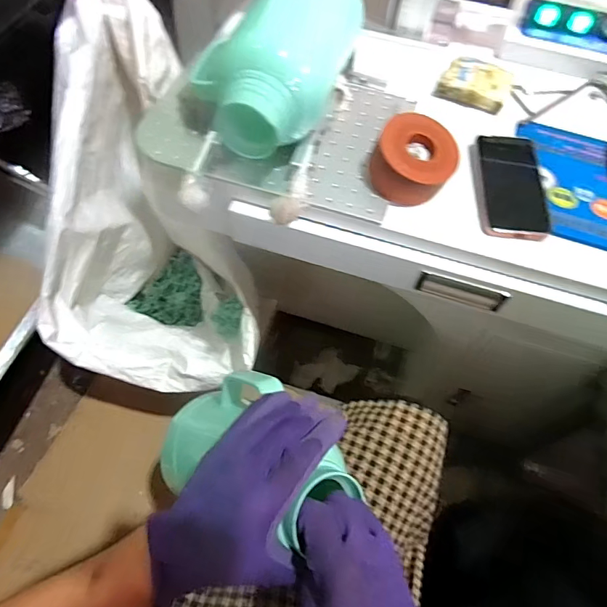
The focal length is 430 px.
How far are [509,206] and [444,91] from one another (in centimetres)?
22.3

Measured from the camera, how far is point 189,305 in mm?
1060

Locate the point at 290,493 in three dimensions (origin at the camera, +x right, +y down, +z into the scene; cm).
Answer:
(-1.0, 13.9, 31.8)

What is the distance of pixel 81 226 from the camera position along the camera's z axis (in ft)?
2.515

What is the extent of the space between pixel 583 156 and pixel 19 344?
92.4 centimetres

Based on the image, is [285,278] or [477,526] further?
[285,278]

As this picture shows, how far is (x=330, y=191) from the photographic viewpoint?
0.527 meters

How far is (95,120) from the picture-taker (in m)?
0.833

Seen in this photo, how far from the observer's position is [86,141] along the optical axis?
79.6 centimetres

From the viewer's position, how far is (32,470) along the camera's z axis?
0.869m

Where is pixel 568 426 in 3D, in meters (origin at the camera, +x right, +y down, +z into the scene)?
(0.400, 0.186, 0.655)

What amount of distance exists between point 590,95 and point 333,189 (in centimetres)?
45.3

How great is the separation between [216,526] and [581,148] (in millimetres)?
631

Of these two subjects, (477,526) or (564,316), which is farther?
(564,316)

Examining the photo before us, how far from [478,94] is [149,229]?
760 millimetres

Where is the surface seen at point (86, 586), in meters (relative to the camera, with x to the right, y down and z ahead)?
(-0.151, 0.197, 0.301)

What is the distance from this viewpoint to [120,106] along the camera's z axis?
3.152ft

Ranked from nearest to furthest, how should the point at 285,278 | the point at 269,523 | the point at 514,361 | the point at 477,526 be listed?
the point at 269,523 → the point at 477,526 → the point at 514,361 → the point at 285,278

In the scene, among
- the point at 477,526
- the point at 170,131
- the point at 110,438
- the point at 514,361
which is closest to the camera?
the point at 477,526

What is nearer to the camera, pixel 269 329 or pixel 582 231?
pixel 582 231

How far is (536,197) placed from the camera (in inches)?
20.44

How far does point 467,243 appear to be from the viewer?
519 millimetres

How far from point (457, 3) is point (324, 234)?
516mm
